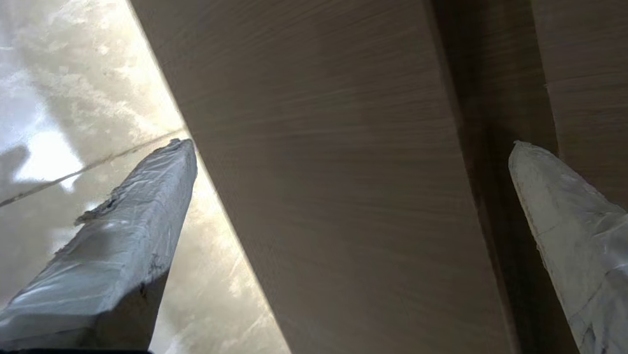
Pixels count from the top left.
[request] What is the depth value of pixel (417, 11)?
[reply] 5.1 inches
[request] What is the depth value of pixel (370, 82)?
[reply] 5.9 inches
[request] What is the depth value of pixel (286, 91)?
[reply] 7.6 inches
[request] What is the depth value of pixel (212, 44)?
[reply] 9.0 inches
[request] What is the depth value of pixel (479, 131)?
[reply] 5.3 inches
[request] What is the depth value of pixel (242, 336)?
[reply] 23.7 inches
